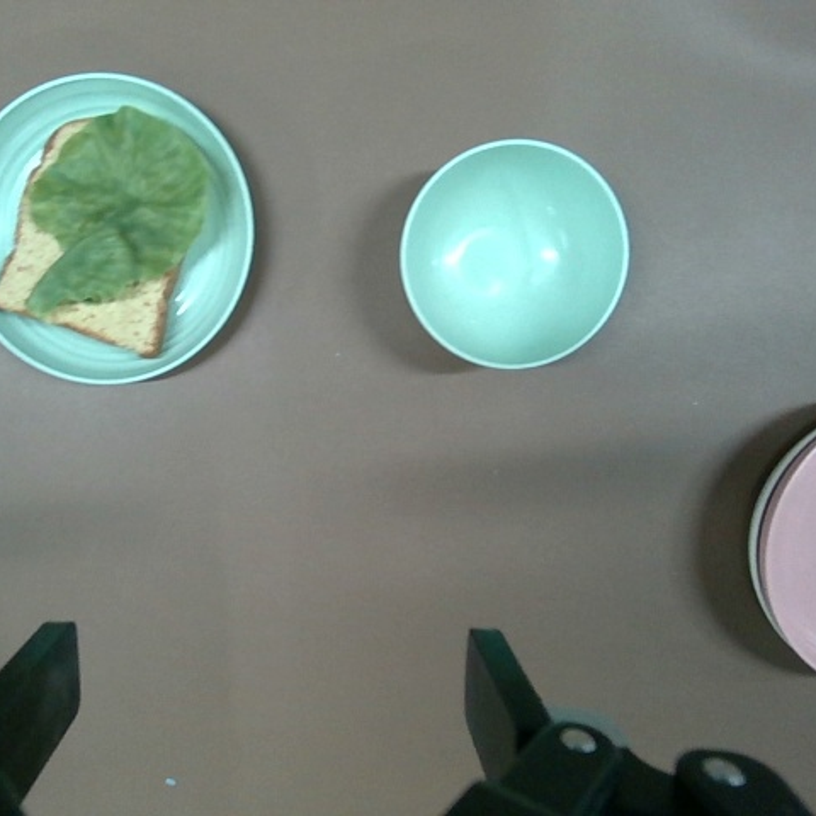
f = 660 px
In tool coordinates, the vertical delta from the gripper's pointing axis to the blue plate at pixel (5,153) is 21 centimetres up.
In the left-right direction, the pink plate at pixel (806,543) is displaced from the claw by 34 centimetres to the right.
The blue plate at pixel (5,153) lies to the gripper's left.
Measured along the approach axis, the fingertips are short of the pink plate at pixel (806,543) by 27 centimetres.
